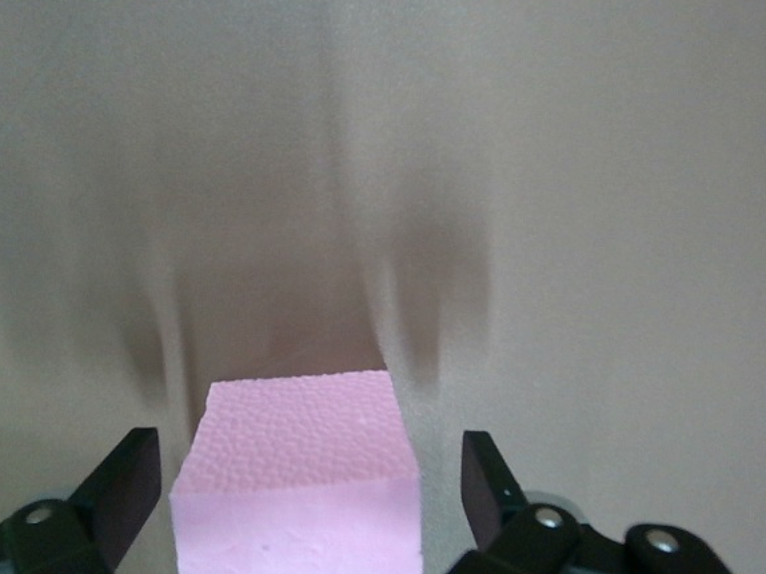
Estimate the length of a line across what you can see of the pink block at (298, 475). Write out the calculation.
Actual span ≈ 5.5 cm
Edge pixels: (179, 475), (418, 475)
Span in the image = 418 − 179 = 239 px
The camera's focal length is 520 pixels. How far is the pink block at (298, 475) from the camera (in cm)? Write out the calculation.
Depth = focal length × actual span ÷ span in the image = 520 × 5.5 ÷ 239 = 12.0 cm
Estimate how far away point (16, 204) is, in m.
0.16
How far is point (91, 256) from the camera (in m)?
0.16
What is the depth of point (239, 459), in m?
0.12
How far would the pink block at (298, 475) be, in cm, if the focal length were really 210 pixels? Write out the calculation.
Depth = focal length × actual span ÷ span in the image = 210 × 5.5 ÷ 239 = 4.8 cm
